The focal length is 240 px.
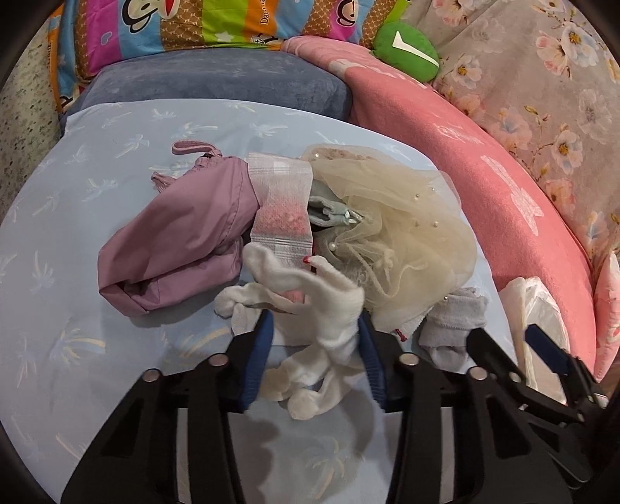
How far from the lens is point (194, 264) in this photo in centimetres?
12.2

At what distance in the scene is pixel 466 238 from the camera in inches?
5.16

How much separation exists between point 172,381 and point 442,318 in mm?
163

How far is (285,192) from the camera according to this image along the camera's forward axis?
0.136 meters

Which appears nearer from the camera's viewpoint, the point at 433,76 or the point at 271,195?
the point at 271,195

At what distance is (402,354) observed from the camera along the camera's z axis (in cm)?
8.0

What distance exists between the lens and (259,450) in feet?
0.330

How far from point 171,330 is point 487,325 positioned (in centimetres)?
29.6

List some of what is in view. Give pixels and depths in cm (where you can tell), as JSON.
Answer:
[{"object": "light blue pillow", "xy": [57, 232]}, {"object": "pink-white band", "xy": [281, 209]}, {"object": "grey-blue cushion", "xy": [217, 78], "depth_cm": 37.5}, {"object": "grey sock", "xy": [452, 325], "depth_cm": 14.2}, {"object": "mauve pouch", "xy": [182, 241], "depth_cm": 10.7}]

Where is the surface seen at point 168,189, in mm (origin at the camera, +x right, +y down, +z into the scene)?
(-69, -30, 93)

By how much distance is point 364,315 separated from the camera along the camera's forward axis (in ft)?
0.356

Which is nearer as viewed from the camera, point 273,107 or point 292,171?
point 292,171

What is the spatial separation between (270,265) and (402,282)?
0.240 feet

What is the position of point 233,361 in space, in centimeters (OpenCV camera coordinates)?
(-2.9, 3.9, 7.6)

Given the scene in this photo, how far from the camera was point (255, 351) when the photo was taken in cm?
8.4

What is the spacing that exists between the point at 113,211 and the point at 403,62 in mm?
1207

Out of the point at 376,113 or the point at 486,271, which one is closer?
the point at 486,271

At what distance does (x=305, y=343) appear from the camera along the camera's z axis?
142 millimetres
